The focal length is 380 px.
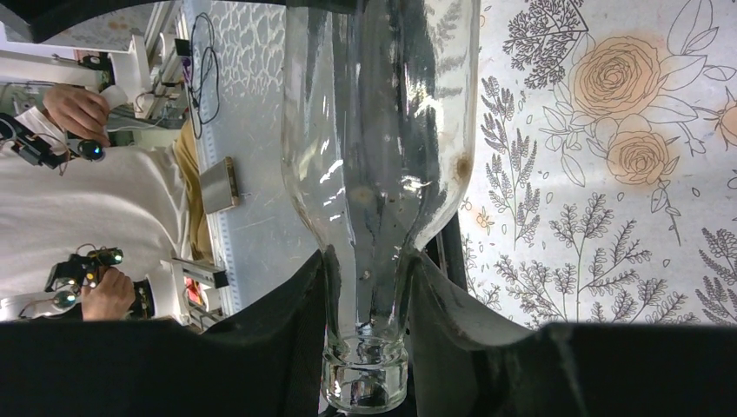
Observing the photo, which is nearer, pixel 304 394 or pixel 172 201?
pixel 304 394

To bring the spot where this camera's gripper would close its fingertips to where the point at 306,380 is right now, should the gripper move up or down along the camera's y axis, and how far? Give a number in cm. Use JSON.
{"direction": "down", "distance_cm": 2.3}

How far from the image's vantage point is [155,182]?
1.043 metres

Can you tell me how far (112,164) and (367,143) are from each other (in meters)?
1.140

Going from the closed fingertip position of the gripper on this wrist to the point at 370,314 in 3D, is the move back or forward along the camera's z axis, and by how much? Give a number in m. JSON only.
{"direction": "back", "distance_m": 0.028}

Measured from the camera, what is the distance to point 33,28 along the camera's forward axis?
0.109m

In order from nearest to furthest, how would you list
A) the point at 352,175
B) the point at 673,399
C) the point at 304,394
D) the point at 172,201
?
the point at 673,399 < the point at 304,394 < the point at 352,175 < the point at 172,201

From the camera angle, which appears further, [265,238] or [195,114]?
[195,114]

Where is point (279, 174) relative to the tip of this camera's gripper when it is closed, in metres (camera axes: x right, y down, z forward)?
(-0.117, -0.067, 0.328)

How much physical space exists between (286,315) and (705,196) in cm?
19.0

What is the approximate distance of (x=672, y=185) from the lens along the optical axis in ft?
0.573

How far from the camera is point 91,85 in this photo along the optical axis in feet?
2.803

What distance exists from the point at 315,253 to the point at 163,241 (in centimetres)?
103.4

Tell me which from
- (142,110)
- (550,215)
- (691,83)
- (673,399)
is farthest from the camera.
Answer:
(142,110)

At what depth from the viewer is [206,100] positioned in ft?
2.126

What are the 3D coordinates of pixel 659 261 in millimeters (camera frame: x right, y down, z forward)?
(141, 24, 183)

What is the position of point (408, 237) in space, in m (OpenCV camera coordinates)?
(0.012, 0.008, 0.120)

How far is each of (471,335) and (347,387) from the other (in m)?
0.067

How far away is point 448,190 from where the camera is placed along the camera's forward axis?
0.122 meters

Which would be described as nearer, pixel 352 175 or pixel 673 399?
pixel 673 399

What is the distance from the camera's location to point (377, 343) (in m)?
0.123

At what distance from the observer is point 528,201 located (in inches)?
9.06

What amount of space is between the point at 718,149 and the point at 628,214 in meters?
0.045

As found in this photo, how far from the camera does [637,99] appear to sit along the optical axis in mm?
180

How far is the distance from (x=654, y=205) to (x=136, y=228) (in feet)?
3.647

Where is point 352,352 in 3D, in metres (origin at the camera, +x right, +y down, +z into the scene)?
(-0.006, 0.045, 0.122)

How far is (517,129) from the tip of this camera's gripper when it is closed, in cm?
13.9
